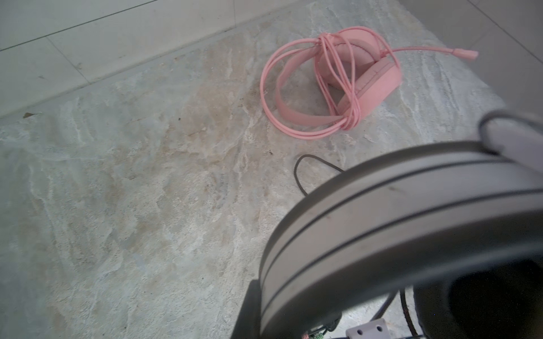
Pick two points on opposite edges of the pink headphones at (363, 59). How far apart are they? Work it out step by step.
Real span ≈ 13.1 cm
Edge pixels: (354, 26), (377, 105)
Span in pixels = √((377 - 354)² + (105 - 26)²) = 82 px
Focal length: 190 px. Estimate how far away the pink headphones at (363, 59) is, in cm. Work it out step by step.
Distance from the camera = focal length · real span / span in pixels = 190 · 13.1 / 82 = 30.4 cm
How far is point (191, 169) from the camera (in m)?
0.324
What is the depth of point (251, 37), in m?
0.423
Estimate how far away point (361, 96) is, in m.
0.297
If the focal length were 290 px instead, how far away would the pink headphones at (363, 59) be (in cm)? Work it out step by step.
Distance from the camera = focal length · real span / span in pixels = 290 · 13.1 / 82 = 46.3 cm
